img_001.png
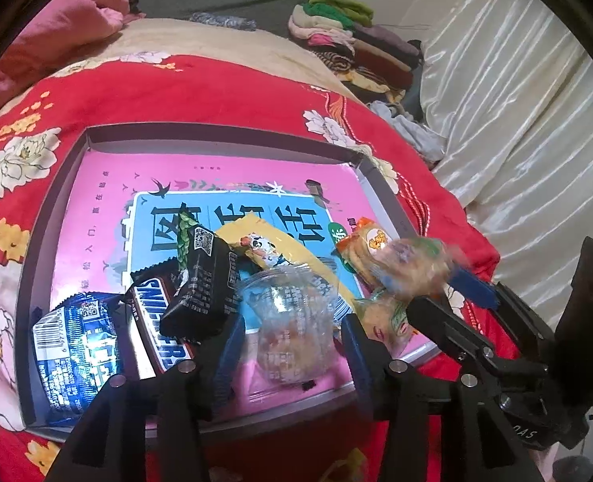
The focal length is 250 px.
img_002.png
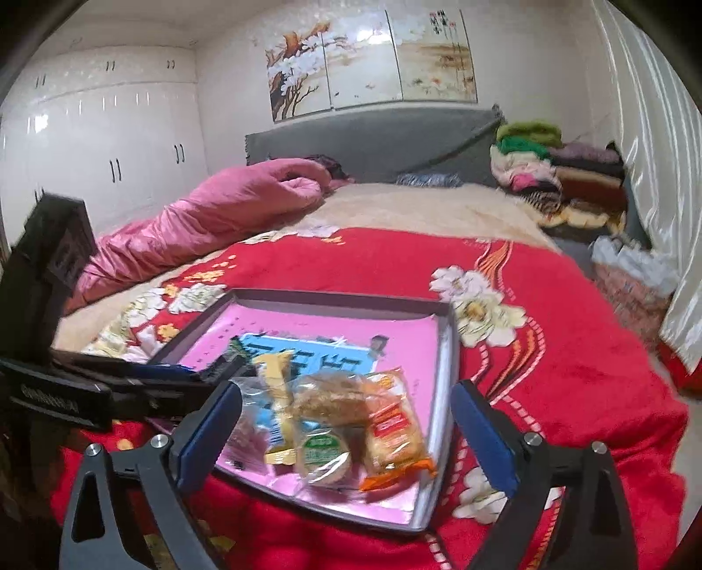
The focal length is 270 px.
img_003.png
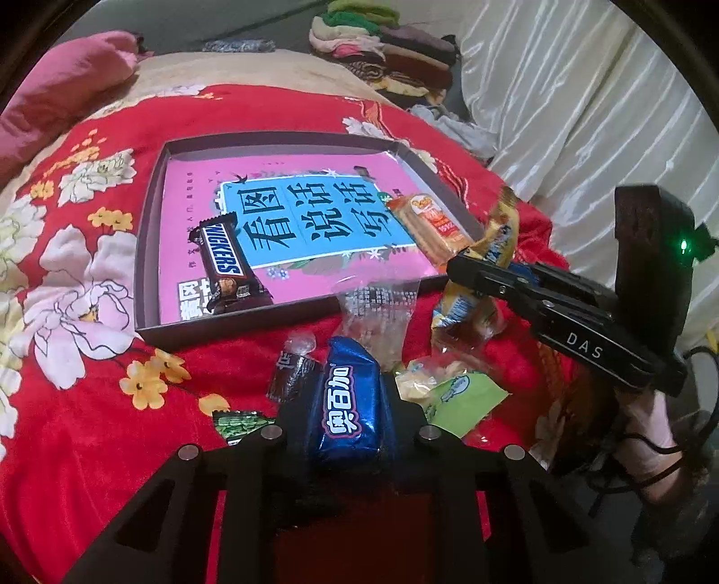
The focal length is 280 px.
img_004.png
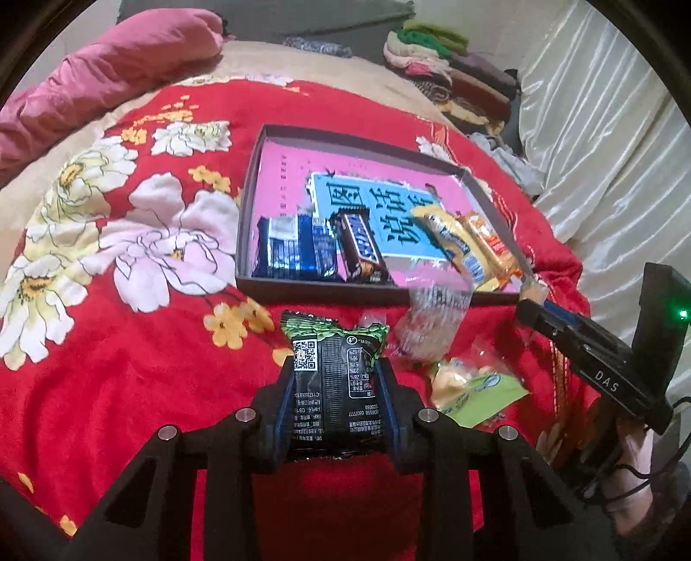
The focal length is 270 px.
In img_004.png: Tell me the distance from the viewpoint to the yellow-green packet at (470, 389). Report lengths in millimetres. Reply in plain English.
The yellow-green packet at (470, 389) appears at a camera distance of 149 mm.
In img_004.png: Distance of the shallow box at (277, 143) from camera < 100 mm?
No
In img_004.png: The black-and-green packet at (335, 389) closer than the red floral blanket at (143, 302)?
Yes
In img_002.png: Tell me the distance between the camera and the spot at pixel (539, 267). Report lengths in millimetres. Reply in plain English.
From the lens, the spot at pixel (539, 267) is about 388 mm away.
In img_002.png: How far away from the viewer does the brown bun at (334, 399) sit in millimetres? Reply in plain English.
Measured from the camera, the brown bun at (334, 399) is 154 mm away.
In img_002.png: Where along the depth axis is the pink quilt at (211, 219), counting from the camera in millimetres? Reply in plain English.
Judging by eye, the pink quilt at (211, 219) is 710 mm from the camera.
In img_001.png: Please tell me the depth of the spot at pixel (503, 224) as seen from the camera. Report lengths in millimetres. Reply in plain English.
Measured from the camera, the spot at pixel (503, 224) is 1067 mm away.
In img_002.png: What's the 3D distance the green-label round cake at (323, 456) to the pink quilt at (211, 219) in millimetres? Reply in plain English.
The green-label round cake at (323, 456) and the pink quilt at (211, 219) are 777 mm apart.
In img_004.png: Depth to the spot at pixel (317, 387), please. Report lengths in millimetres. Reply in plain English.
The estimated depth of the spot at pixel (317, 387) from the camera is 101 mm.
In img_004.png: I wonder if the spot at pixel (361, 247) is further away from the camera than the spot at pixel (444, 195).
No
